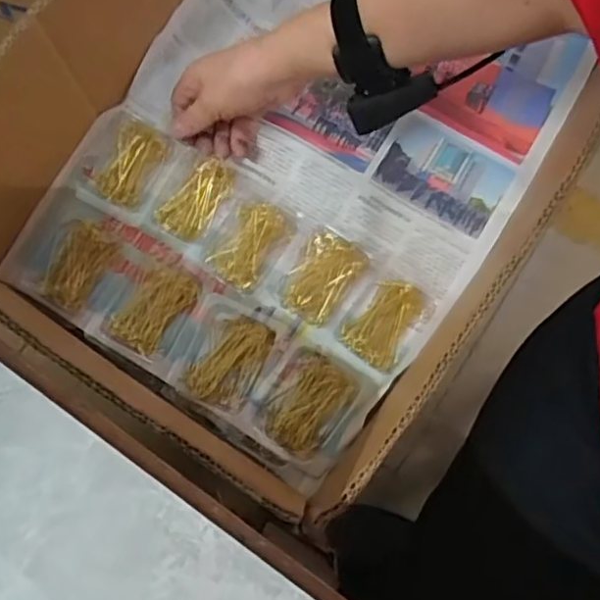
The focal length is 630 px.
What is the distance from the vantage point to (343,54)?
0.43m

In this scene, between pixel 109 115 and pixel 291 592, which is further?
pixel 109 115

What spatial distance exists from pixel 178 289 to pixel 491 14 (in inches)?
12.30

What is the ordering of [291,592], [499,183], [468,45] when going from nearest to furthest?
1. [291,592]
2. [468,45]
3. [499,183]

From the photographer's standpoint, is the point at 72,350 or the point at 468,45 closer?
the point at 468,45

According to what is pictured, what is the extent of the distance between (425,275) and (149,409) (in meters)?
0.25

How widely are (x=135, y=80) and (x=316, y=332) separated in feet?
0.92

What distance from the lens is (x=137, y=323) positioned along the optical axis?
0.51m

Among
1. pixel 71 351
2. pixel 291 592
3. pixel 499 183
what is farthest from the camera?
pixel 499 183

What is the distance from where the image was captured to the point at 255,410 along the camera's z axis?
0.52 m

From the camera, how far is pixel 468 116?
0.56 metres

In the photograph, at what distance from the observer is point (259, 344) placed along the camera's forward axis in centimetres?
50.8

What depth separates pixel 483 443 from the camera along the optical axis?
47.6cm

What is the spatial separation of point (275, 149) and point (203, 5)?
0.492 feet

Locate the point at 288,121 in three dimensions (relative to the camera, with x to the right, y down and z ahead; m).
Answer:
(-0.010, -0.161, 0.556)

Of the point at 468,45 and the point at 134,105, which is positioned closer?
the point at 468,45

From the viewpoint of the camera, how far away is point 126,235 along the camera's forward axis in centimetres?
55.0

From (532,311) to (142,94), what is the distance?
0.80 meters

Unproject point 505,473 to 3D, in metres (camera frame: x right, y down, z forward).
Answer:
(0.152, 0.127, 0.464)

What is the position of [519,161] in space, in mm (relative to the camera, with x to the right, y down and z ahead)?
(195, -123, 546)

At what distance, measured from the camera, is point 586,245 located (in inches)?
44.19

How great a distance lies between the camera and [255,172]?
0.55 meters

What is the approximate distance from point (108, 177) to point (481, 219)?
0.32m
